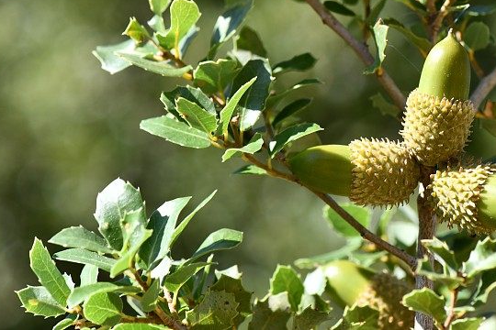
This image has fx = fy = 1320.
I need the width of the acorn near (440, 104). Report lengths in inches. 0.7 in.
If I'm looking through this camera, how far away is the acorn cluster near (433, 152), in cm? 33.9 cm.
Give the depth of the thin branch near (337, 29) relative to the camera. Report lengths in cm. 38.3 cm.
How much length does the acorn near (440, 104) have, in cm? 3.5 cm.
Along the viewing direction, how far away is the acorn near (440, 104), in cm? 33.5 cm.
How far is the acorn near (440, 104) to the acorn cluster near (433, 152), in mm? 13 mm.
